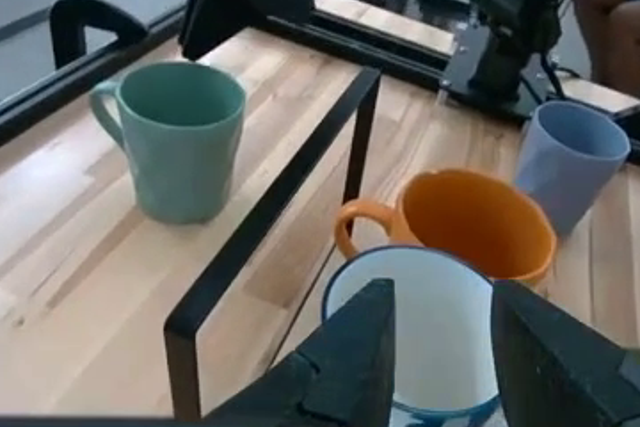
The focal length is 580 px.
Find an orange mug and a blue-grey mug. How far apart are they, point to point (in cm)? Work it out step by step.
Orange mug: at (463, 216), depth ≈ 35.0 cm
Blue-grey mug: at (175, 128), depth ≈ 38.1 cm
Offset across the image ≈ 19.6 cm
Depth offset = 38.1 − 35.0 = 3.1 cm
Distance = √(offset across the image² + depth offset²) = √(19.6² + 3.1²) = 19.8 cm
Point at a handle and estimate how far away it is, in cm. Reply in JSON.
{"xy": [361, 209], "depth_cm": 31.6}
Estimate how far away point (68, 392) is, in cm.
33.1
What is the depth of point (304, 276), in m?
0.44
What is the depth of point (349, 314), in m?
0.09
